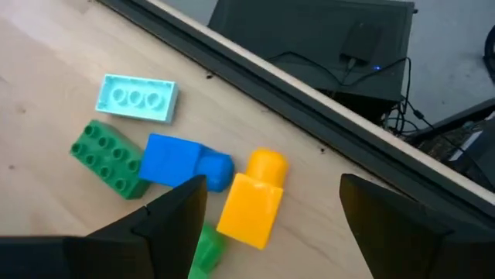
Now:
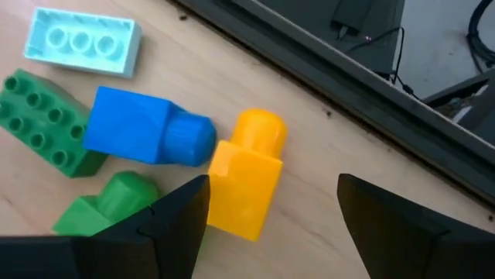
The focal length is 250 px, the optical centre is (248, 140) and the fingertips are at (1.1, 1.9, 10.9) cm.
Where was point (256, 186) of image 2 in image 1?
[263, 207]
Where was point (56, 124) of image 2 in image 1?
[118, 159]
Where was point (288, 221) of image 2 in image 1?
[291, 235]
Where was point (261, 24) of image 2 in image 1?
[266, 83]
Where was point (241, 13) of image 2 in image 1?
[251, 75]
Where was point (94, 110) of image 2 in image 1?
[146, 151]
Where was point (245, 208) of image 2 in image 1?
[254, 224]
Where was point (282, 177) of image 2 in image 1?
[285, 201]
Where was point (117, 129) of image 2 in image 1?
[163, 165]
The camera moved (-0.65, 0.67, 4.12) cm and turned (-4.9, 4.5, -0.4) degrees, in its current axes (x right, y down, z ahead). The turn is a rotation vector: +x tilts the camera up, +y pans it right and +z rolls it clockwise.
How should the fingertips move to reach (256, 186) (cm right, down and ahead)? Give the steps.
Same point in image 1: (263, 207)
Lens distortion: small
With the camera's turn undone = (263, 207) rotated by (4.9, -4.5, 0.4) degrees = (243, 184)
Shift in x = 243 - 256 = -13 px
Pixels from centre = 243 - 248 = -5 px
Depth = (focal length * move right - pixels from centre * move ahead) / shift = (250 * (-0.65) - (-5) * 4.12) / (-13) = (-162.5 - (-20.6)) / (-13) = -141.9 / (-13) = 10.9 cm
Right of the camera = (x - centre x) * depth / focal length = (256 - 248) * 10.9 / 250 = 0.3 cm
Down from the camera = (y - centre y) * depth / focal length = (186 - 140) * 10.9 / 250 = 2.0 cm
From the fingertips = (right, down, depth) - fingertips = (0.3, 2.0, 10.9) - (1.1, 1.9, 10.9) = (-0.8, 0.1, 0.0) cm
Is that point where the fingertips would close? yes
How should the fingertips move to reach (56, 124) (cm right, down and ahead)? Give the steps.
Same point in image 1: (118, 159)
Lens distortion: small
With the camera's turn undone = (118, 159) rotated by (4.9, -4.5, 0.4) degrees = (92, 137)
Shift in x = 92 - 56 = 36 px
Pixels from centre = 92 - 248 = -156 px
Depth = (focal length * move right - pixels from centre * move ahead) / shift = (250 * (-0.65) - (-156) * 4.12) / 36 = (-162.5 - (-642.72)) / 36 = 480.22 / 36 = 13.3 cm
Right of the camera = (x - centre x) * depth / focal length = (56 - 248) * 13.3 / 250 = -10.2 cm
Down from the camera = (y - centre y) * depth / focal length = (124 - 140) * 13.3 / 250 = -0.9 cm
From the fingertips = (right, down, depth) - fingertips = (-10.2, -0.9, 13.3) - (1.1, 1.9, 10.9) = (-11.3, -2.8, 2.4) cm
Is that point where the fingertips would close? no
